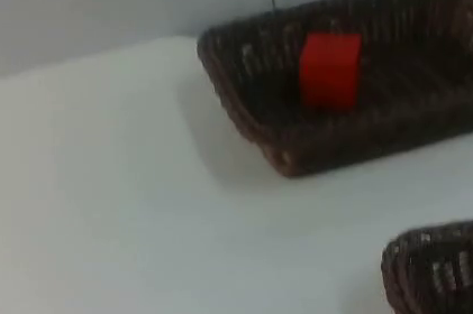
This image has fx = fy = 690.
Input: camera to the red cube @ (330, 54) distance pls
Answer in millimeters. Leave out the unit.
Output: 607
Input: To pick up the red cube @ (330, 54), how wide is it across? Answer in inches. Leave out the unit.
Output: 2.0
